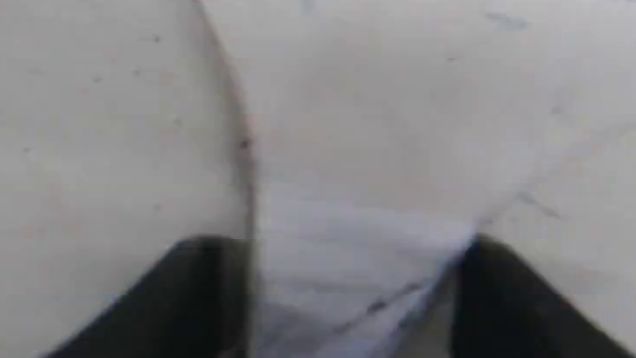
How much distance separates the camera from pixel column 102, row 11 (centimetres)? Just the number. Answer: 11
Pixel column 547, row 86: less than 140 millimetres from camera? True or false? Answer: True
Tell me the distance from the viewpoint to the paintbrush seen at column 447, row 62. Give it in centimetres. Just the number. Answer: 11
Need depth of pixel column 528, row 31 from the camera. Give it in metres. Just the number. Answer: 0.11
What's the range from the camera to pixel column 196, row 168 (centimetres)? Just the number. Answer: 11
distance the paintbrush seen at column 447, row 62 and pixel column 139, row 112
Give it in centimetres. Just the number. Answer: 5
